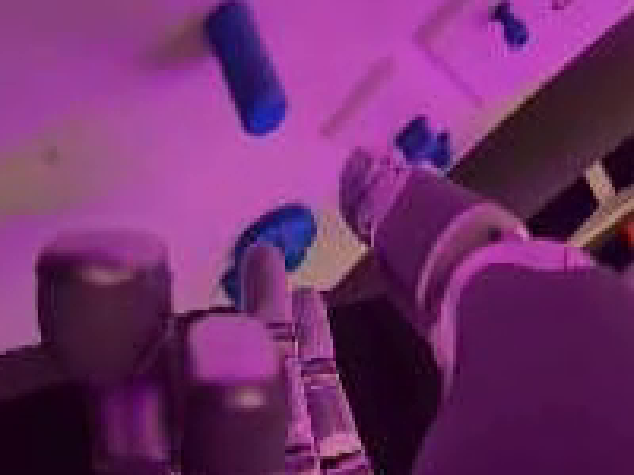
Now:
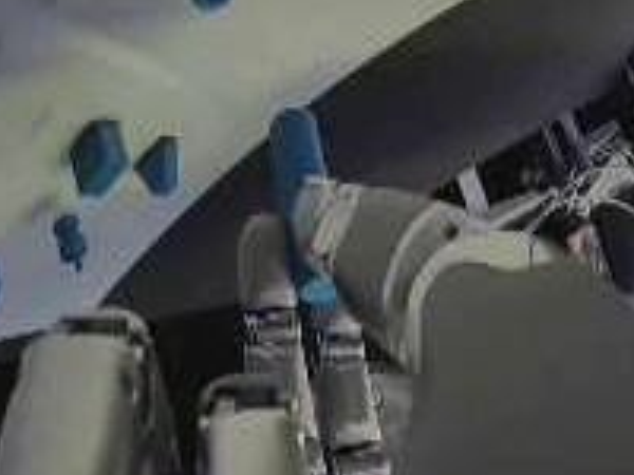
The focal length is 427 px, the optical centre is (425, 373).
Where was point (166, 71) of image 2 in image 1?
[460, 86]
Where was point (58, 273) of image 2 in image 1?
[340, 239]
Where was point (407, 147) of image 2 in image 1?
[570, 137]
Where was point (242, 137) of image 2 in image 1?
[478, 134]
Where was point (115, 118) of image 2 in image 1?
[426, 116]
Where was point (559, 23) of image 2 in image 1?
out of view
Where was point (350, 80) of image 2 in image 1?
[546, 88]
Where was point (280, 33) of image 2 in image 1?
[520, 60]
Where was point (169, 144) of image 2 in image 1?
[447, 134]
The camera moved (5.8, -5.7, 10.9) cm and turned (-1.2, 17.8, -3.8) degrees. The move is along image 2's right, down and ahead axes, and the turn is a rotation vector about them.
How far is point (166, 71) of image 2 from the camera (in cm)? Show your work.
Match in image 1: (460, 86)
Lens distortion: too large to triangulate
Depth by eye ≈ 13.5 cm
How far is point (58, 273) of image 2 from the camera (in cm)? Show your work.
Match in image 1: (340, 239)
Lens distortion: too large to triangulate
Depth by eye ≈ 20.6 cm
